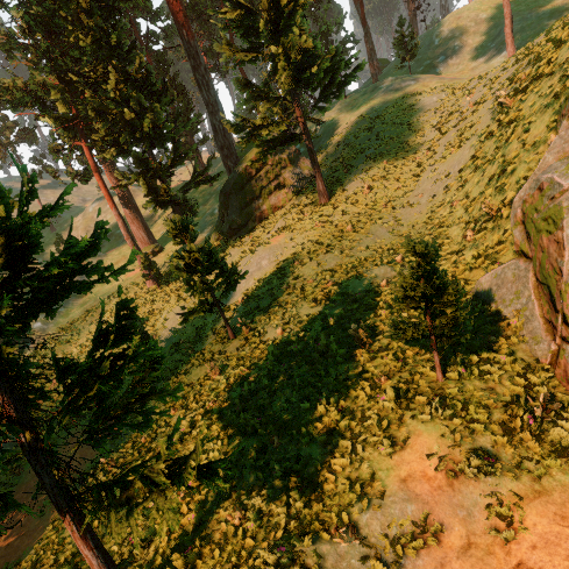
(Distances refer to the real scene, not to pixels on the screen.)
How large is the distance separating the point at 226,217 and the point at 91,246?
96.4 feet

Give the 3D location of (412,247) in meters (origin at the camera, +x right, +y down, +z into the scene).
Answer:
(2.70, -0.75, 7.92)

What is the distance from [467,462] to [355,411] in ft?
9.04

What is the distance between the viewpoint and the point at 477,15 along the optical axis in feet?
158

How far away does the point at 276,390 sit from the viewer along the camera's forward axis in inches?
461

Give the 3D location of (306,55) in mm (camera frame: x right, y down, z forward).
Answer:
(1187, -12143, 20939)

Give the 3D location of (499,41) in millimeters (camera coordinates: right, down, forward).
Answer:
(23225, -26001, 42260)

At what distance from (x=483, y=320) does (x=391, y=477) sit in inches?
213

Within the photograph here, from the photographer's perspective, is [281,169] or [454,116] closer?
[454,116]

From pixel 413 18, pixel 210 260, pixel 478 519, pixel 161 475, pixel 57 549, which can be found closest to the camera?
pixel 161 475

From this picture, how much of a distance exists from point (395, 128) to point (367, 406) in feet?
88.2

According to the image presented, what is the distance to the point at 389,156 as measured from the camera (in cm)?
2759

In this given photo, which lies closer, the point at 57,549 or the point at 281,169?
the point at 57,549

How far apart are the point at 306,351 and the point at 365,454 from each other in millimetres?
4878

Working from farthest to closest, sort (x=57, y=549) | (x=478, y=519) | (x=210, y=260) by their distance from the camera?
(x=210, y=260), (x=57, y=549), (x=478, y=519)

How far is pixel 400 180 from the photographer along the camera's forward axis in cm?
2414

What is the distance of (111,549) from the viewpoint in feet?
32.7

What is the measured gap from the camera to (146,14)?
53.6 meters

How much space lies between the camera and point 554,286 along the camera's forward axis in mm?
8390

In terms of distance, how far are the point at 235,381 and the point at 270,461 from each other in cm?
495

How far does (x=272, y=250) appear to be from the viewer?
23964 millimetres

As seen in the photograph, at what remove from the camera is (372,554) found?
6728 mm
